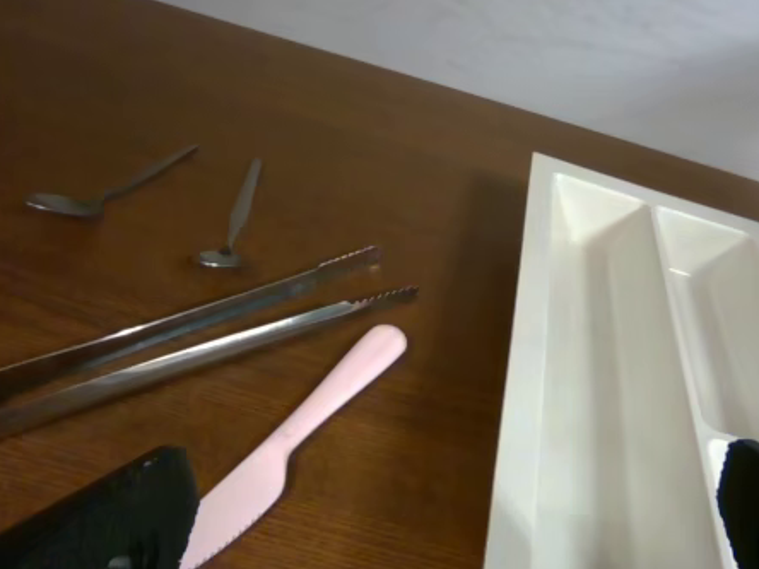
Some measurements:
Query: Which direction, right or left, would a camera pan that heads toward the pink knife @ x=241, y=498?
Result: left
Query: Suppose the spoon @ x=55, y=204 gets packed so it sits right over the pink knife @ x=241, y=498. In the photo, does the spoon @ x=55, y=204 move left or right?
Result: right
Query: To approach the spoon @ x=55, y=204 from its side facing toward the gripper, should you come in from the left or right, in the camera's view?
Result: right
